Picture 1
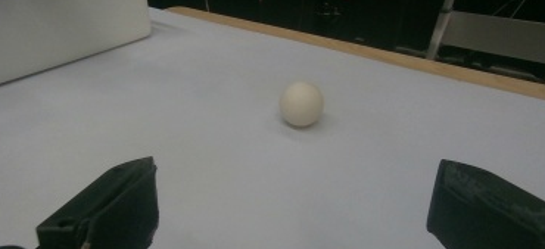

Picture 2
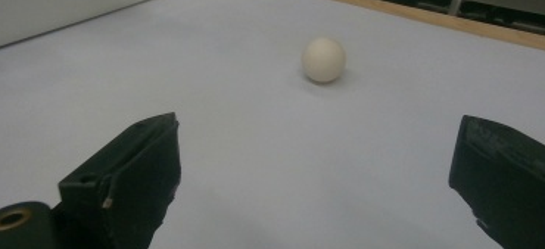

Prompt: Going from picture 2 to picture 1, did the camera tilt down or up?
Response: Up.

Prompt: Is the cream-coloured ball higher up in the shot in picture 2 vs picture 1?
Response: Yes.

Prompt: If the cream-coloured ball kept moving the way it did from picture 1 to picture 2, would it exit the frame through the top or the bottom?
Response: The top.

